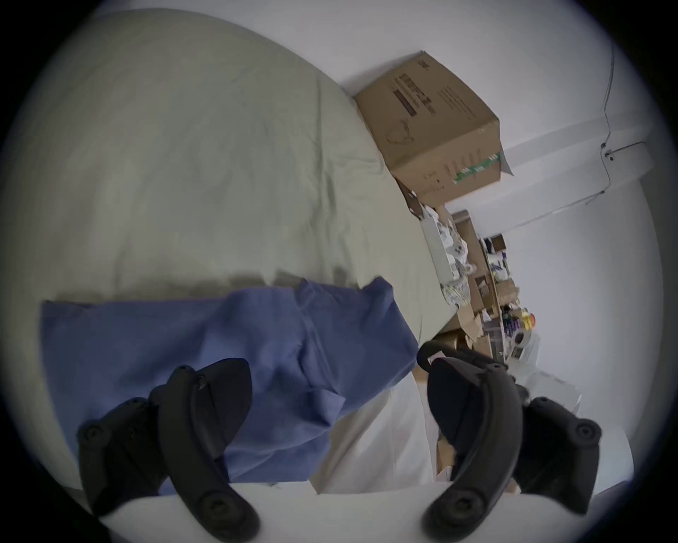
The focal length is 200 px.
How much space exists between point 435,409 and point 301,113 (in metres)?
0.517

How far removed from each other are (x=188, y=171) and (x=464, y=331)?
56.48 inches

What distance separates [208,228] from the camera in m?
0.163

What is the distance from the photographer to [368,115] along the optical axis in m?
0.770

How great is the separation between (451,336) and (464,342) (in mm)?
95

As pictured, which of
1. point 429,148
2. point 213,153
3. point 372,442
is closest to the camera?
point 213,153

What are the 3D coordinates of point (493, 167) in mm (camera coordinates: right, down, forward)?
(747, -508, 700)

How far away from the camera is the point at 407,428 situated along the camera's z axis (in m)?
0.266

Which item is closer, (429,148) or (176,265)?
(176,265)

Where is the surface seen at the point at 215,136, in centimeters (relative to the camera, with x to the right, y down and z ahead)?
(-15.7, -17.1, 18.4)

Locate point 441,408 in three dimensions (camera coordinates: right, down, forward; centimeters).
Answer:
(4.8, 6.4, 7.2)

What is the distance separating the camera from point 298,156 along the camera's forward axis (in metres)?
0.295

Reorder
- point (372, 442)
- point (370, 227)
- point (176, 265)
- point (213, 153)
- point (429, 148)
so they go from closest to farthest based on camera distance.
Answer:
point (176, 265)
point (213, 153)
point (372, 442)
point (370, 227)
point (429, 148)

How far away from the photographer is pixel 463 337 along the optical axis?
3.608 feet

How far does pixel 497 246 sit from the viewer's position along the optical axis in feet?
7.043

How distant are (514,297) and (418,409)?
2408 mm

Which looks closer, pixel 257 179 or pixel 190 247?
pixel 190 247

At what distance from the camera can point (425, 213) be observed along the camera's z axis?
938 mm

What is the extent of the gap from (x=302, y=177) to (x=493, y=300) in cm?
218.2

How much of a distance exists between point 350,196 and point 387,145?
21.07 inches

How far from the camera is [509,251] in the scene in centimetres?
211.2

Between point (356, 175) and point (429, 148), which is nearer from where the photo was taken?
point (356, 175)

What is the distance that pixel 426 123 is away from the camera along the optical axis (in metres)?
0.602
